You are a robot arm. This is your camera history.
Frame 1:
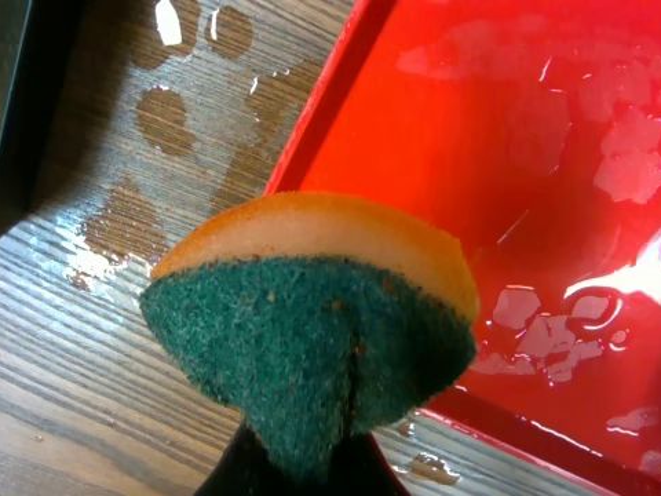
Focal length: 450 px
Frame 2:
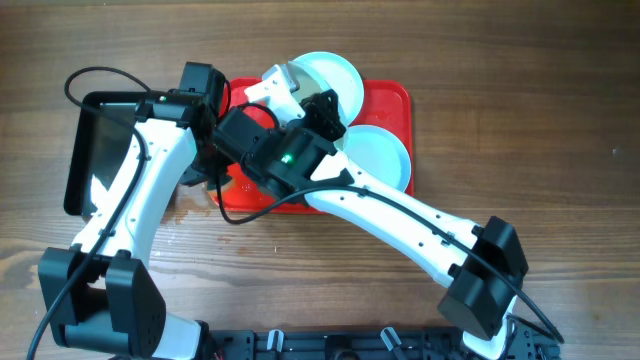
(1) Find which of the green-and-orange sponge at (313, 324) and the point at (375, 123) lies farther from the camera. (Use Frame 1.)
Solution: The point at (375, 123).
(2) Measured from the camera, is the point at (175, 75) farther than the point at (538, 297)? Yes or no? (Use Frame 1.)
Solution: No.
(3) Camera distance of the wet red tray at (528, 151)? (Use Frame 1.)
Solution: 7.4 in.
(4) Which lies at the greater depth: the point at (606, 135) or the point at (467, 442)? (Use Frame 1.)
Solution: The point at (467, 442).
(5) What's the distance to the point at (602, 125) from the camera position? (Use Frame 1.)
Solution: 7.3 in.
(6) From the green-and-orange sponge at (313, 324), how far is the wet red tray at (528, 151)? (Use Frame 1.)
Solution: 6.2 in.
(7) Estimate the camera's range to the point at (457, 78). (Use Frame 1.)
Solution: 7.0 in.
